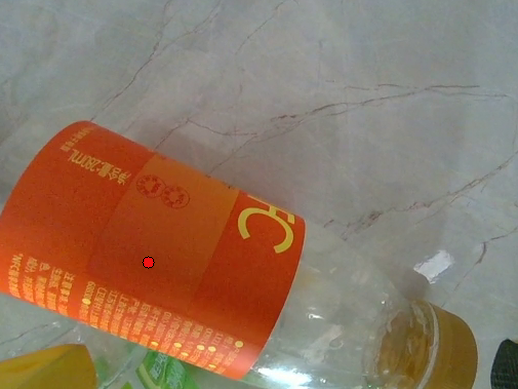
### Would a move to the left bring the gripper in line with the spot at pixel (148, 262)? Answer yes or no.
yes

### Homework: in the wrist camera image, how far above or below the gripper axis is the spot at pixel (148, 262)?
14 millimeters up

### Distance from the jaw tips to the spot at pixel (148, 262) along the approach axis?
~21 millimeters

